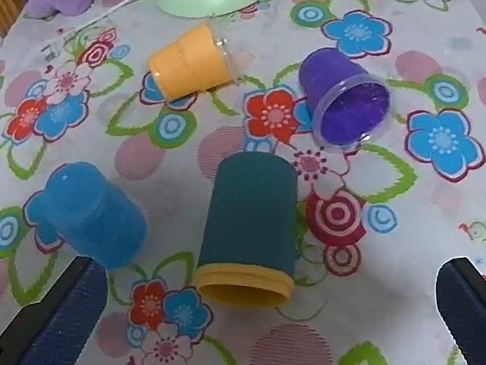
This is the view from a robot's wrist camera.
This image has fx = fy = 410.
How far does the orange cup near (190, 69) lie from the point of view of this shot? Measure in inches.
15
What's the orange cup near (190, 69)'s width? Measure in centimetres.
7
